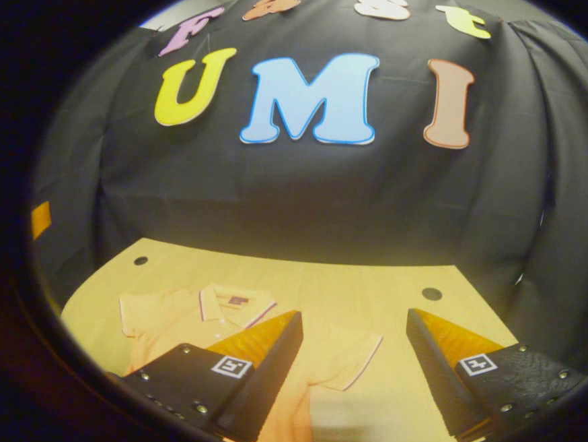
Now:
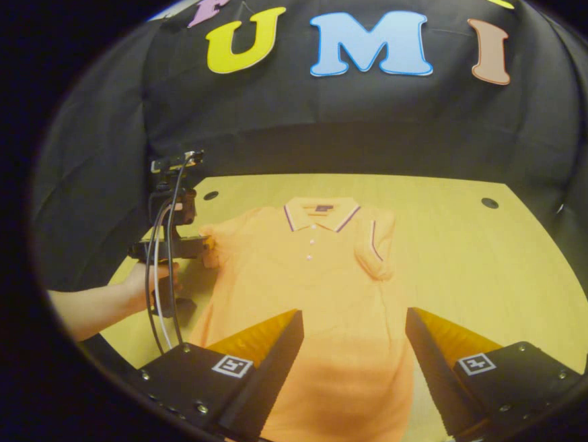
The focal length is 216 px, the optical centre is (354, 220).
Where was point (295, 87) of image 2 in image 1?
[223, 154]
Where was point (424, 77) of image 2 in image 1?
[363, 147]
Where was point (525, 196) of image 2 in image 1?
[480, 272]
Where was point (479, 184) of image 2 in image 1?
[422, 271]
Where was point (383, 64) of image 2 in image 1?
[317, 129]
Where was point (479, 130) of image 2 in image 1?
[426, 207]
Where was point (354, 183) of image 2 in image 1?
[275, 272]
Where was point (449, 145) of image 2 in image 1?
[389, 227]
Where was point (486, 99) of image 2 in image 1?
[438, 169]
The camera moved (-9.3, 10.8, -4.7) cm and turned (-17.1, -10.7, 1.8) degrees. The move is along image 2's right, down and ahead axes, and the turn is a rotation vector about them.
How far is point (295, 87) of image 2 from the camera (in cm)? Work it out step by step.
Same point in image 1: (223, 154)
Lens distortion: too large to triangulate
Depth ≈ 48.6 cm
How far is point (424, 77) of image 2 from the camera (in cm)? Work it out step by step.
Same point in image 1: (363, 147)
Lens distortion: too large to triangulate
Depth ≈ 44.2 cm
